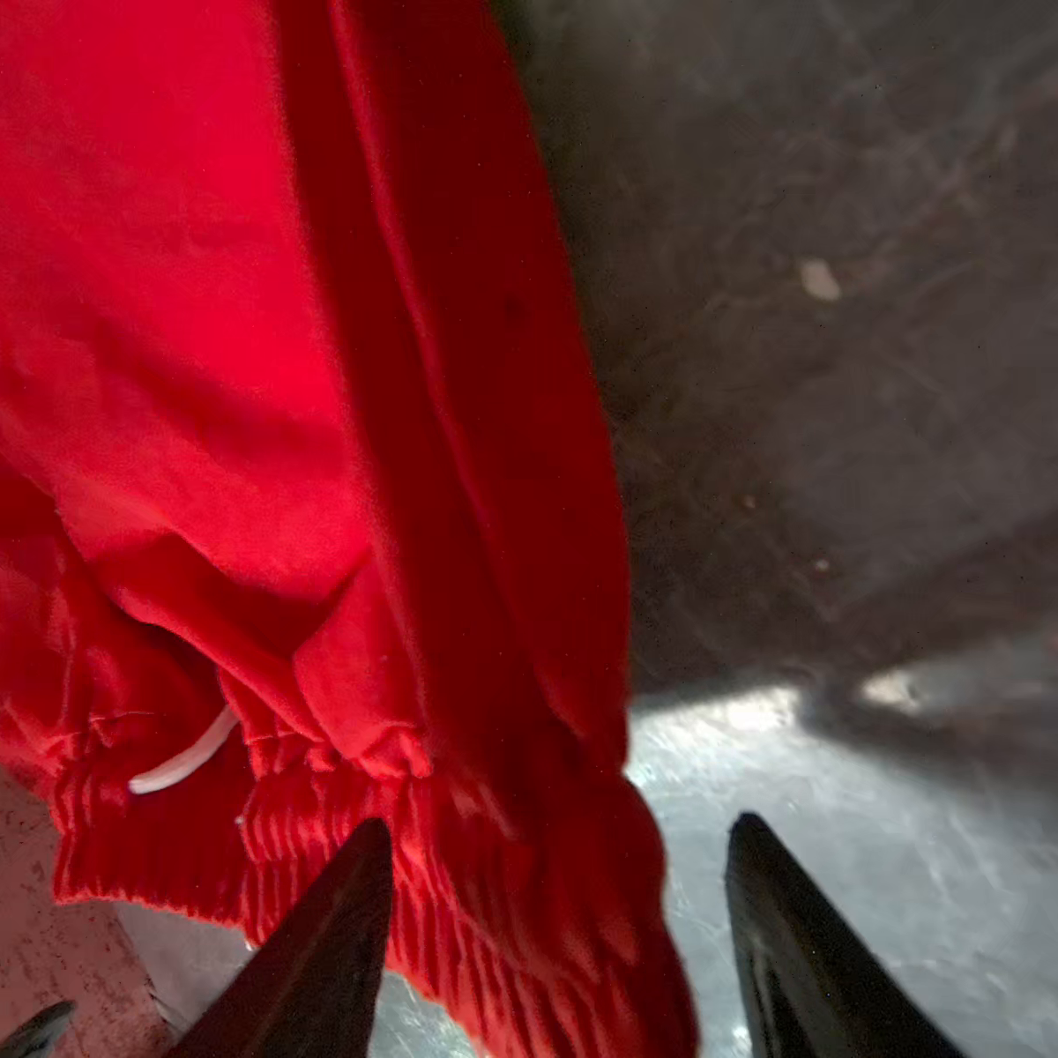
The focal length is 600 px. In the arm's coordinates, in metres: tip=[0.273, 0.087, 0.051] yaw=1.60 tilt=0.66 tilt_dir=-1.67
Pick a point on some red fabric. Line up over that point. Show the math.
Red fabric: pixel (182, 394)
Going straight down, the gripper lands at: (658, 717)
Offset right in the image ≈ -0.131 m
Offset up in the image ≈ 0.050 m
Image right, in the arm's axes = (cos(yaw), sin(yaw)) = (cos(1.60), sin(1.60)) = (-0.029, 1.000)
Image up, in the arm's axes = (-sin(yaw), cos(yaw)) = (-1.000, -0.029)
Move = offset right × image right + offset up × image up = -0.131 × (-0.029, 1.000) + 0.050 × (-1.000, -0.029) = (-0.046, -0.132) m
New position = tip + move = (0.273, 0.087) + (-0.046, -0.132) = (0.227, -0.045) m
Distance to move = √((-0.046)² + (-0.132)²) = 0.140 m
Lined up before the move (within 0.02 m)? 0.140 ≥ 0.02, so no
